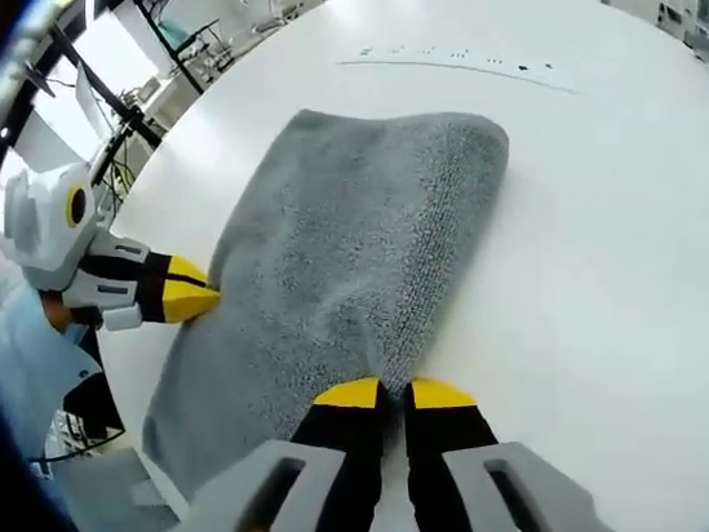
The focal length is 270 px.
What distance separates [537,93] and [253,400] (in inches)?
12.43

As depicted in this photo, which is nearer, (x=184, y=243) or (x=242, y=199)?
(x=242, y=199)

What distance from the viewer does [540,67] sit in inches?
6.63

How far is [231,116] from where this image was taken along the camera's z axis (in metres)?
0.337

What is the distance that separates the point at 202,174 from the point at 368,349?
309mm

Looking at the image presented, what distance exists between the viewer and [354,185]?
164 mm

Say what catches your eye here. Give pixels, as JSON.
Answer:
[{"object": "table", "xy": [633, 213]}]

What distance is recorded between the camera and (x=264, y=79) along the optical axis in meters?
0.362

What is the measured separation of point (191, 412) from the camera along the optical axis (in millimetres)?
158

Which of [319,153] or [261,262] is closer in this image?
[261,262]

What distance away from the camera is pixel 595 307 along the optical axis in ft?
0.327

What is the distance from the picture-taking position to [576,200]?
12.2 cm

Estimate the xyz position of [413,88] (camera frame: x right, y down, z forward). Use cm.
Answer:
(5.1, -16.6, 21.0)

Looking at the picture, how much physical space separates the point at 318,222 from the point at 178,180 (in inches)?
12.08

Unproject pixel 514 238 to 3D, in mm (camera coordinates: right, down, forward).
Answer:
(88, -15, 131)

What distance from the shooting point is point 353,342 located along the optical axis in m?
0.125

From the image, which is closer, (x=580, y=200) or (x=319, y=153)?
(x=580, y=200)

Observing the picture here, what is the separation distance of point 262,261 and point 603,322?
0.207m
